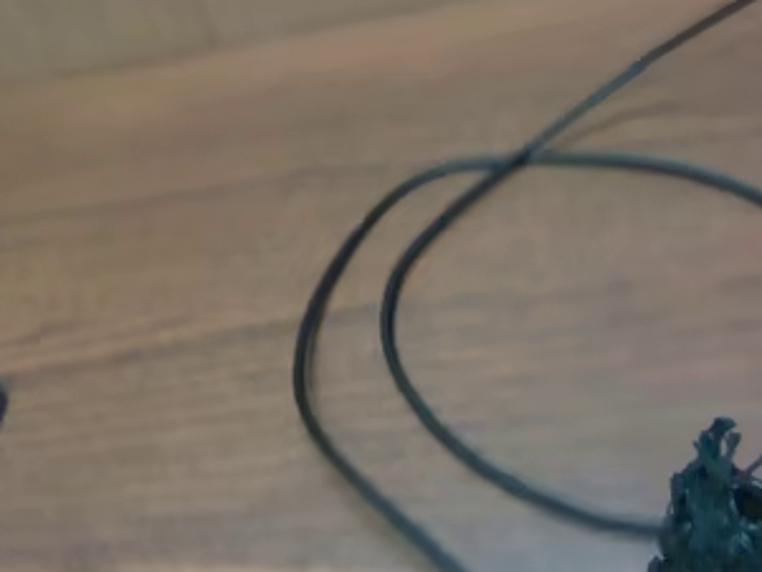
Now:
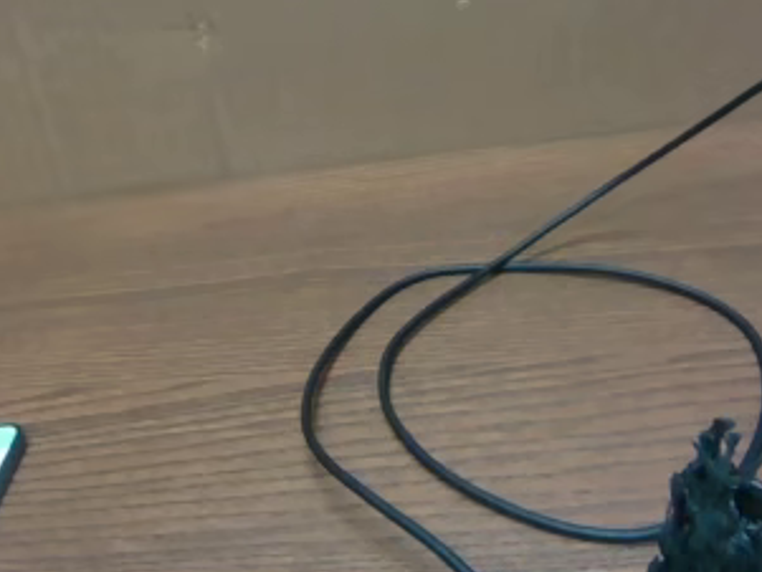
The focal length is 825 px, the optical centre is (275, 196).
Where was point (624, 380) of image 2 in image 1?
[664, 315]
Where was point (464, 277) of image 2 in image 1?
[481, 174]
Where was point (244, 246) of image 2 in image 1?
[233, 138]
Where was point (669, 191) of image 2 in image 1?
[725, 46]
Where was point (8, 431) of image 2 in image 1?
out of view
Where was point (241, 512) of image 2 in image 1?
[232, 489]
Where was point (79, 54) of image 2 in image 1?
out of view
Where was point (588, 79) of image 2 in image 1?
out of view
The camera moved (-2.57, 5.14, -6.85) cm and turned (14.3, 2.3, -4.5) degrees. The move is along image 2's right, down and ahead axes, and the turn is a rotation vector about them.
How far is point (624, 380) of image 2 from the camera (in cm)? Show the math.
Same point in image 1: (664, 315)
Lens distortion: small
Without the rotation = (664, 315) rotated by (-14.3, -2.3, 4.5) degrees = (632, 565)
Shift in y = 565 - 380 = 185 px
Pixels from centre = 565 - 196 = 369 px
Depth = (focal length * move down - pixels from centre * move ahead) / shift = (825 * 5.14 - 369 * (-6.85)) / 185 = (4240.5 - (-2527.65)) / 185 = 6768.15 / 185 = 36.6 cm
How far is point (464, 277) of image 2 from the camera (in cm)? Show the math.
Same point in image 1: (481, 174)
Lens distortion: small
Without the rotation = (481, 174) rotated by (-14.3, -2.3, 4.5) degrees = (444, 398)
Shift in y = 398 - 277 = 121 px
Pixels from centre = 398 - 196 = 202 px
Depth = (focal length * move down - pixels from centre * move ahead) / shift = (825 * 5.14 - 202 * (-6.85)) / 121 = (4240.5 - (-1383.7)) / 121 = 5624.2 / 121 = 46.5 cm
